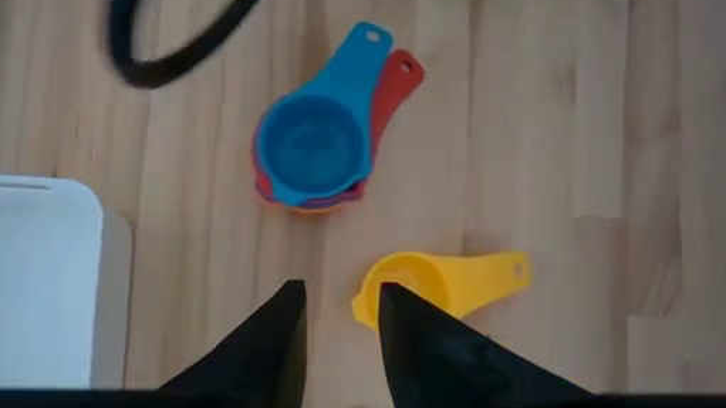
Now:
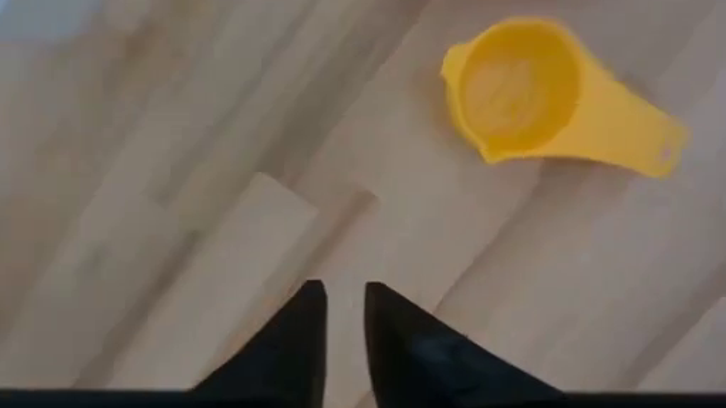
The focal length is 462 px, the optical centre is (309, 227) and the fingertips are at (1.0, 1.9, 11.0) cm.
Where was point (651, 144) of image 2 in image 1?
[507, 274]
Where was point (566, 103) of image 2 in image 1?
[440, 284]
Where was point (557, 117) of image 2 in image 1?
[441, 295]
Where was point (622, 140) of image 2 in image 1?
[488, 284]
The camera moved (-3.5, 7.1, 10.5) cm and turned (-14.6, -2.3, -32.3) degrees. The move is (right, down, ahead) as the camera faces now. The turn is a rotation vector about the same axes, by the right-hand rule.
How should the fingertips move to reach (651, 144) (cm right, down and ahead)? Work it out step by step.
In image 1: (507, 274)
Lens distortion: small
Without the rotation = (507, 274) rotated by (14.6, 2.3, 32.3) degrees = (500, 265)
Disparity in x = 500 - 651 = -151 px
Pixels from centre = 500 - 309 = 191 px
Depth = (focal length · move right - pixels from centre · move ahead) / disparity = (462 · (-3.5) - 191 · 10.5) / (-151) = (-1617 - 2005.5) / (-151) = -3622.5 / (-151) = 24.0 cm
Right of the camera ≈ 18.0 cm
Down from the camera ≈ -4.4 cm
From the fingertips = (right, down, depth) - fingertips = (18.0, -4.4, 24.0) - (1.0, 1.9, 11.0) = (17.0, -6.3, 13.0) cm
Would closing now pinch that exact spot? no
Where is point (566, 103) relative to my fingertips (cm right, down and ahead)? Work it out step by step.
In image 1: (440, 284)
Lens distortion: small
Without the rotation = (440, 284) rotated by (14.6, 2.3, 32.3) degrees = (438, 238)
Disparity in y = 238 - 103 = 135 px
Pixels from centre = 238 - 227 = 11 px
Depth = (focal length · move down - pixels from centre · move ahead) / disparity = (462 · 7.1 - 11 · 10.5) / 135 = (3280.2 - 115.5) / 135 = 3164.7 / 135 = 23.4 cm
Right of the camera = (x - centre x) · depth / focal length = (566 - 309) · 23.4 / 462 = 13.0 cm
Down from the camera = (y - centre y) · depth / focal length = (103 - 227) · 23.4 / 462 = -6.3 cm
From the fingertips = (right, down, depth) - fingertips = (13.0, -6.3, 23.4) - (1.0, 1.9, 11.0) = (12.0, -8.2, 12.4) cm
Would closing now pinch that exact spot? no
